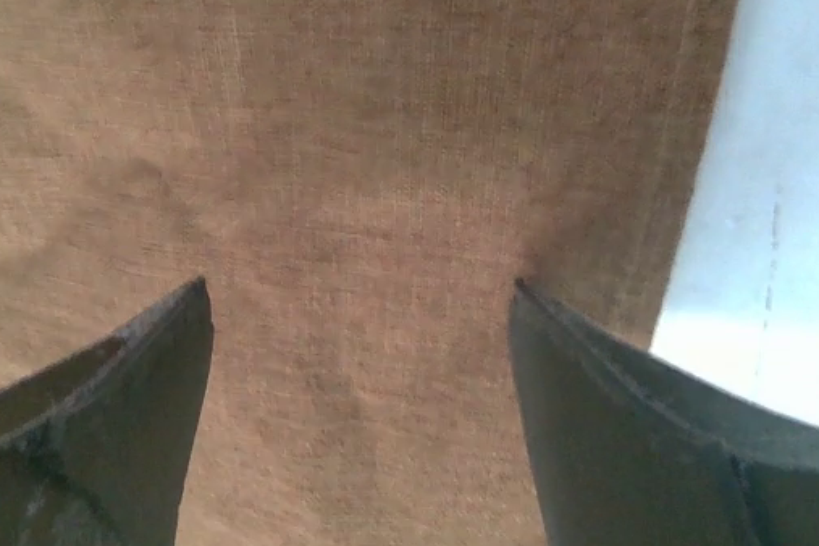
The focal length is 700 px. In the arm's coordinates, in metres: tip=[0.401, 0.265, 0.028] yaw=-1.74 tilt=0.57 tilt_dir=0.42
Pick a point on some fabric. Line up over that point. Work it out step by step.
Fabric: at (94, 65)
Spot straight below the gripper: (382, 269)
Gap right in the picture ≈ -0.070 m
Gap up in the picture ≈ 0.043 m
Picture right, in the arm's axes = (cos(yaw), sin(yaw)) = (cos(-1.74), sin(-1.74)) = (-0.168, -0.986)
Picture up, in the arm's axes = (-sin(yaw), cos(yaw)) = (0.986, -0.168)
Move = gap right × picture right + gap up × picture up = -0.070 × (-0.168, -0.986) + 0.043 × (0.986, -0.168) = (0.054, 0.062) m
New position = tip + move = (0.401, 0.265) + (0.054, 0.062) = (0.455, 0.327) m
Length of the move = √(0.054² + 0.062²) = 0.082 m
Lined up before moving (within 0.02 m)? 0.082 ≥ 0.02, so no
